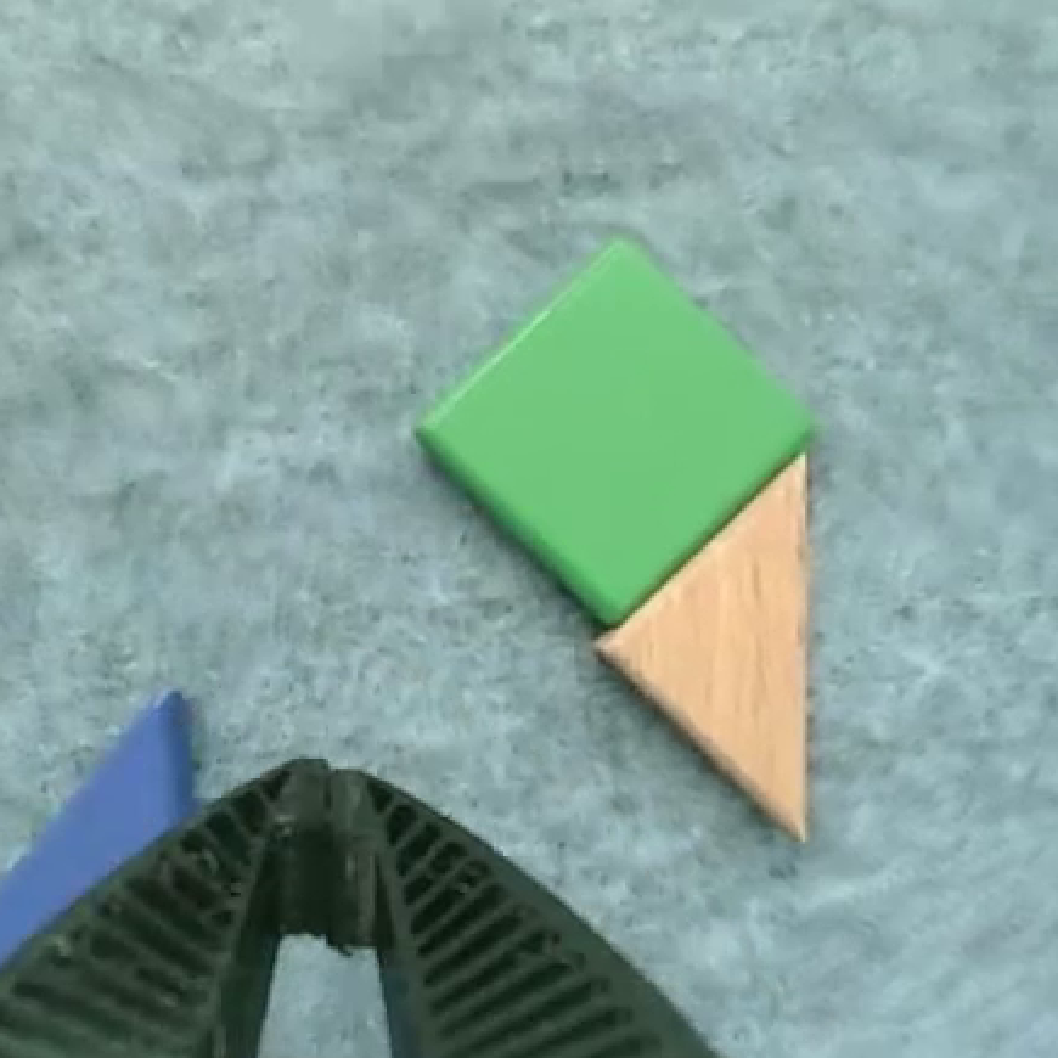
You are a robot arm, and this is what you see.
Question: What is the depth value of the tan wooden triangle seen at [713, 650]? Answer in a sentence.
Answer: The image puts the tan wooden triangle seen at [713, 650] at a depth of 5.2 inches.

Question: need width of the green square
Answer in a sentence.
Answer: A gripper closing on the green square needs an opening of about 1.4 inches.

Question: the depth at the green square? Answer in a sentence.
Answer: In camera coordinates, the green square has a depth of 5.2 inches.

